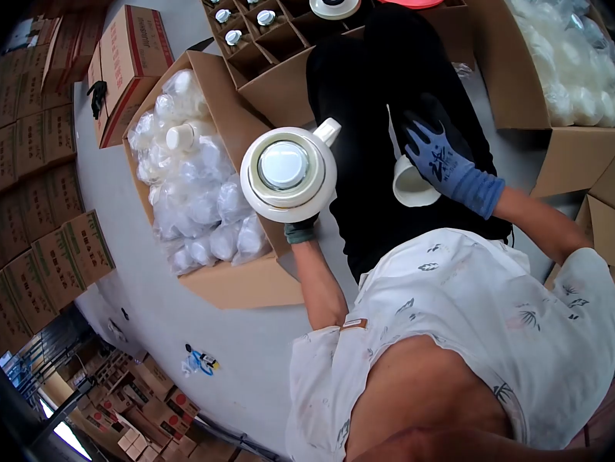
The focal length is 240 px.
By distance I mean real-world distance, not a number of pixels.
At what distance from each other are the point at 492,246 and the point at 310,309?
1.081 feet

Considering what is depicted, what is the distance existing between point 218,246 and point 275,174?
0.542 m

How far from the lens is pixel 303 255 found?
17.92 inches

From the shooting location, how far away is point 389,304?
10.67 inches

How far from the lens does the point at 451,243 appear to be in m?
0.283

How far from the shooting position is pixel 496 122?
48.1 centimetres

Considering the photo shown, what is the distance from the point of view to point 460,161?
26.2cm

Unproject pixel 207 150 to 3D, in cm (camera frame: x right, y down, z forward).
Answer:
(-28.6, -22.8, 60.3)

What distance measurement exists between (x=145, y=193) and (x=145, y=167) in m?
0.112

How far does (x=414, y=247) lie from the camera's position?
323mm

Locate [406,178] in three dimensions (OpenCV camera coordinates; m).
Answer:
(0.183, -0.098, 0.403)

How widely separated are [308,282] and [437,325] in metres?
0.280

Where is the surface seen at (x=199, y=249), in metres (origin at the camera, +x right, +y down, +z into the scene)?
(-0.379, 0.064, 0.764)

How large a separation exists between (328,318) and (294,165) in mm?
301

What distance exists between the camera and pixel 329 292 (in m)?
0.426

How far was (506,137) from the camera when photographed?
19.61 inches

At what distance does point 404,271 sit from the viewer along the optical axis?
1.081 ft

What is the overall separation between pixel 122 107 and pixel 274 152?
1.095 m
